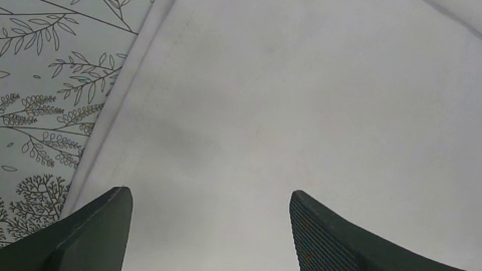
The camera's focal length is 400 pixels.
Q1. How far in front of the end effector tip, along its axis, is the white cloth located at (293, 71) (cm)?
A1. That'd be 7.9 centimeters.

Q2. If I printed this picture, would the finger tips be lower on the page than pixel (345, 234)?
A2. No.

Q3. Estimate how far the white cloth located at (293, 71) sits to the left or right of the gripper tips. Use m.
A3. 0.043 meters right.

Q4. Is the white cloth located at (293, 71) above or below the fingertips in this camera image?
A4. The white cloth located at (293, 71) appears above the fingertips in the camera image.

